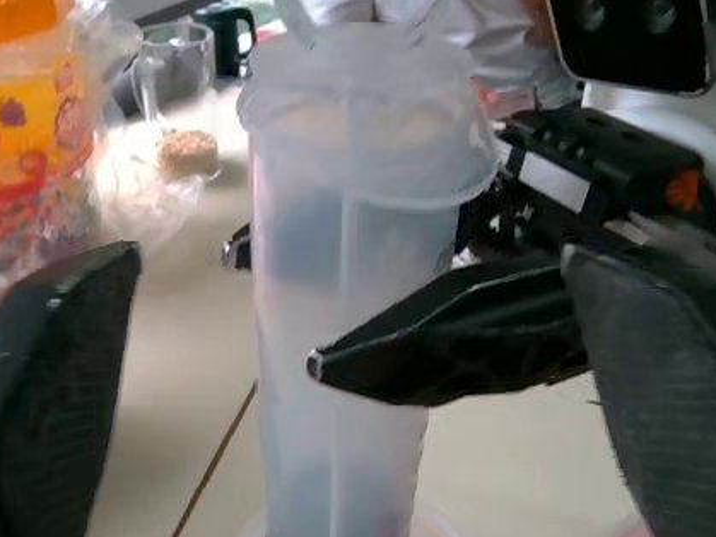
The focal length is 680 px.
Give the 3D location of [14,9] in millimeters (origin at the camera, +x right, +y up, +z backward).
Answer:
(-199, 150, -363)

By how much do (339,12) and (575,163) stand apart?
95.6 cm

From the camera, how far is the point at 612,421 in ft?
0.300

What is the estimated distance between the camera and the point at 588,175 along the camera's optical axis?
0.505 ft

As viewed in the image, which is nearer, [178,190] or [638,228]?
[638,228]

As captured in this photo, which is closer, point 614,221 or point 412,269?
point 412,269

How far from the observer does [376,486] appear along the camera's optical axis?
0.162 metres

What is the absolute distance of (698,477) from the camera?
0.243ft

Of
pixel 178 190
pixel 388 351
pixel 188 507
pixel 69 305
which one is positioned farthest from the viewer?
pixel 178 190

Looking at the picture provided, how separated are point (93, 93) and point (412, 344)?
395 millimetres

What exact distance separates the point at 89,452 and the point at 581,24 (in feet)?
0.485

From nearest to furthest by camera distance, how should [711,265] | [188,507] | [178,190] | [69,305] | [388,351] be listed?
[69,305] < [388,351] < [711,265] < [188,507] < [178,190]

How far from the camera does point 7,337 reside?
68 mm

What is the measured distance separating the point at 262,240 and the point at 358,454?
54mm

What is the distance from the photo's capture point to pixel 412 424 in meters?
0.158

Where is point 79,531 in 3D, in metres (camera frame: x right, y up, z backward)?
(-0.031, -0.029, -0.074)

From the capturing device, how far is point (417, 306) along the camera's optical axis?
121 mm

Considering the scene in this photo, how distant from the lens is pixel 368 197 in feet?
0.380

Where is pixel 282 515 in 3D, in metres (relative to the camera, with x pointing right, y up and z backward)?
(-0.019, -0.062, -0.174)

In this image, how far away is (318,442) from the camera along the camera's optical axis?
15.2 centimetres

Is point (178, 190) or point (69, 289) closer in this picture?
point (69, 289)

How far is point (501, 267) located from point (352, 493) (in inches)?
2.48

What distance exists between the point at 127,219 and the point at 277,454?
37.7cm
